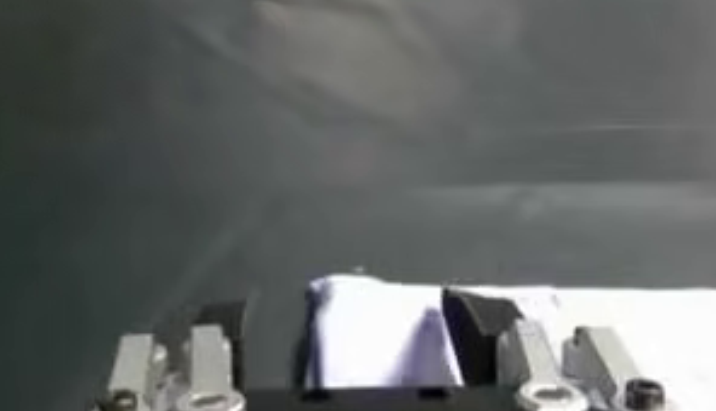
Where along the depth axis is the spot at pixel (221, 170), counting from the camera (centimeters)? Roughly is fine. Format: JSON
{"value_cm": 27}

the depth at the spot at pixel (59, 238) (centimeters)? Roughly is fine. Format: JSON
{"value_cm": 24}

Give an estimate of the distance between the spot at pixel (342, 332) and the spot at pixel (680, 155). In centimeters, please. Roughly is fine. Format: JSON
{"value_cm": 16}

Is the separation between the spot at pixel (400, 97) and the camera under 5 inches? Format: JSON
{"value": false}

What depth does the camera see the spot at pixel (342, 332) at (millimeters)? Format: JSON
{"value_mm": 240}

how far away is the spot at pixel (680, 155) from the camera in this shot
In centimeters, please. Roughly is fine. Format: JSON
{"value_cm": 32}

